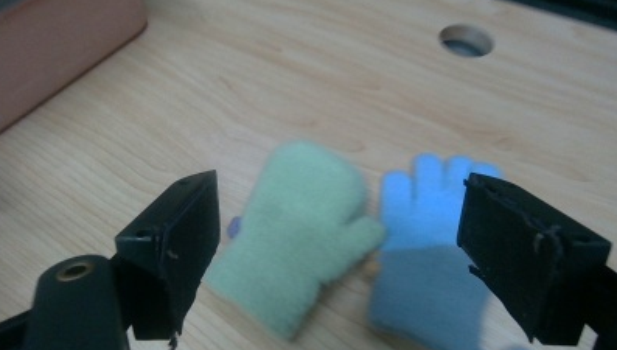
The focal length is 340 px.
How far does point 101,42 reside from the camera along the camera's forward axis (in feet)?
0.961

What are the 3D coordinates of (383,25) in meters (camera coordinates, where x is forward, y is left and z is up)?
(0.331, -0.073, 0.146)

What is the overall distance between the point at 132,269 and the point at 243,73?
0.830 ft

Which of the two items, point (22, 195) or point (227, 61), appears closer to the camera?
point (22, 195)

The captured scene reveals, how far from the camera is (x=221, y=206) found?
0.224 m

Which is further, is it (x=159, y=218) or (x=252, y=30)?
(x=252, y=30)

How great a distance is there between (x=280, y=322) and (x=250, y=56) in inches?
9.04

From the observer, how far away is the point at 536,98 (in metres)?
0.276

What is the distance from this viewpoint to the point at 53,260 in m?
0.204

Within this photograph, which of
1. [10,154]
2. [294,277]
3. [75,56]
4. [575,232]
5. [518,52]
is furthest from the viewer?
[518,52]

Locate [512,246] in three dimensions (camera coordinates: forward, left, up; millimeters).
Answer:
(76, -46, -16)

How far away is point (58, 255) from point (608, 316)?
0.255 meters

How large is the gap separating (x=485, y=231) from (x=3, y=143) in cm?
32.5

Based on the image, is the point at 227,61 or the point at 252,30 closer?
the point at 227,61

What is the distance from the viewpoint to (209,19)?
1.103 feet

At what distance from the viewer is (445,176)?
8.92 inches

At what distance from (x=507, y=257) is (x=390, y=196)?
145 mm

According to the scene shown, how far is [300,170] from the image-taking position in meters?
0.211

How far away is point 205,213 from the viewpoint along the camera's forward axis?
0.087m

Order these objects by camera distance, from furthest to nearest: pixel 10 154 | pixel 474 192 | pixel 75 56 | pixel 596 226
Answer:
pixel 75 56 > pixel 10 154 > pixel 596 226 > pixel 474 192

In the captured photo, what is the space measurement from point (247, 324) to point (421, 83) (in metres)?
0.230

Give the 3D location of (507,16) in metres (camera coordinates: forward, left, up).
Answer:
(0.339, -0.199, 0.159)

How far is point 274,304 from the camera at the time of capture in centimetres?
17.3
